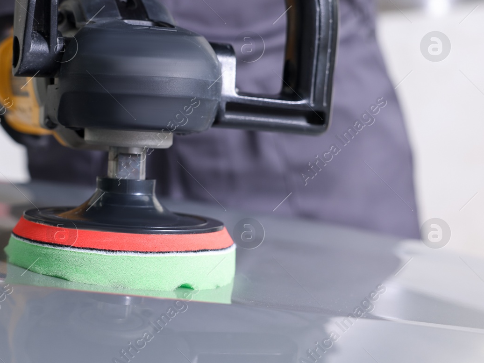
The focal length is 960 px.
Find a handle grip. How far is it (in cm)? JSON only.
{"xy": [301, 26], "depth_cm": 71.6}
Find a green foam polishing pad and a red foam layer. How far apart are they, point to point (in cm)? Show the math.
Green foam polishing pad: at (124, 257), depth: about 59.8 cm
Red foam layer: at (122, 239), depth: about 60.2 cm
Gap across the image: about 1.1 cm
Depth gap = 60.2 - 59.8 = 0.4 cm
Straight-line distance = sqrt(gap across the image^2 + depth gap^2) = sqrt(1.1^2 + 0.4^2) = 1.2 cm
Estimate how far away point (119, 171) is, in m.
0.664
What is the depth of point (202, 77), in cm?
60.8
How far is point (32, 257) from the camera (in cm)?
61.5
